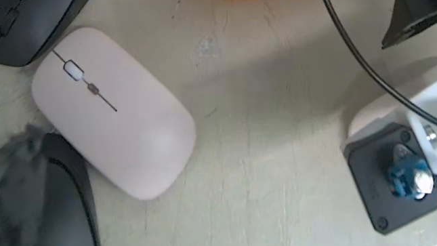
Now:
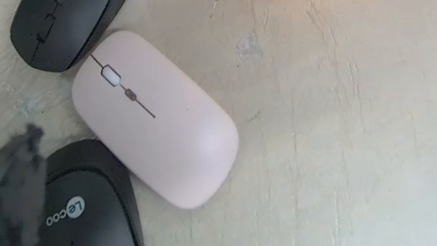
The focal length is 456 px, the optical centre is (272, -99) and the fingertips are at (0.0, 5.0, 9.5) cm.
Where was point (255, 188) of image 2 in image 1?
[209, 180]
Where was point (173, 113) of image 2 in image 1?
[135, 108]
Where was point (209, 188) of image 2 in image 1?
[166, 180]
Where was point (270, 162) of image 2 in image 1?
[225, 155]
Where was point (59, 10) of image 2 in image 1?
[23, 5]
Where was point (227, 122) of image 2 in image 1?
[185, 117]
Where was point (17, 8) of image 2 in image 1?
out of view
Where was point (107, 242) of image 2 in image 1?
[63, 232]
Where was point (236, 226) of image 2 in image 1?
[189, 216]
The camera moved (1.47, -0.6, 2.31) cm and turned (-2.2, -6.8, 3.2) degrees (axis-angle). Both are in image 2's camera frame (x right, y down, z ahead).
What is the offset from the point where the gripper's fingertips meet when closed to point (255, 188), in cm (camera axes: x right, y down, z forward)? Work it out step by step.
Match in image 1: (209, 180)
Lens distortion: small
Without the rotation = (209, 180) rotated by (2.2, 6.8, -3.2) degrees = (279, 156)
Disparity in y = 156 - 188 = -32 px
Pixels from centre = 156 - (-99) = 255 px
Depth = (focal length * move down - pixels from centre * move ahead) / disparity = (456 * (-0.6) - 255 * 2.31) / (-32) = (-273.6 - 589.05) / (-32) = -862.65 / (-32) = 27.0 cm
Right of the camera ~ -1.0 cm
Down from the camera ~ 15.9 cm
Offset = (right, down, depth) - fingertips = (-1.0, 15.9, 27.0) - (0.0, 5.0, 9.5) = (-1.0, 10.9, 17.5) cm
If I closed now, would that point be between the fingertips? no
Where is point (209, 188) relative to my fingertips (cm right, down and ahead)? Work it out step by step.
Match in image 1: (166, 180)
Lens distortion: small
Without the rotation = (166, 180) rotated by (2.2, 6.8, -3.2) degrees = (238, 156)
Disparity in y = 156 - 188 = -32 px
Pixels from centre = 156 - (-99) = 255 px
Depth = (focal length * move down - pixels from centre * move ahead) / disparity = (456 * (-0.6) - 255 * 2.31) / (-32) = (-273.6 - 589.05) / (-32) = -862.65 / (-32) = 27.0 cm
Right of the camera ~ -3.7 cm
Down from the camera ~ 15.9 cm
Offset = (right, down, depth) - fingertips = (-3.7, 15.9, 27.0) - (0.0, 5.0, 9.5) = (-3.7, 10.9, 17.5) cm
If I closed now, would that point be between the fingertips? no
